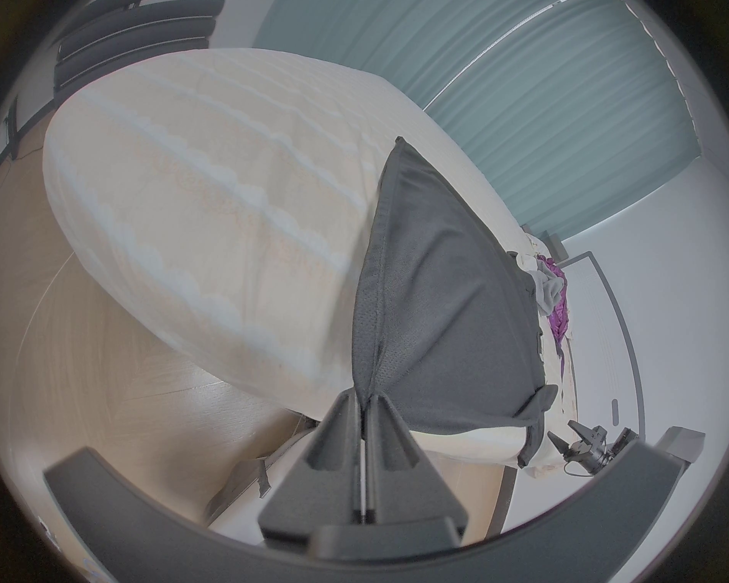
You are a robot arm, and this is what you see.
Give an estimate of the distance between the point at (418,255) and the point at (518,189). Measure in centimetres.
183.0 centimetres or so.
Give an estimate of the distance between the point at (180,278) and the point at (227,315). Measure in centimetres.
3.6 centimetres or so.
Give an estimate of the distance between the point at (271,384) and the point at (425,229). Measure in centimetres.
22.0 centimetres or so.
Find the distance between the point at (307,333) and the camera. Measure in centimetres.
Roughly 12.1 centimetres from the viewpoint.
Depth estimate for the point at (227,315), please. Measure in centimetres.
Looks like 10.0 centimetres.
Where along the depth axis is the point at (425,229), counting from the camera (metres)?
Close to 0.227 metres.
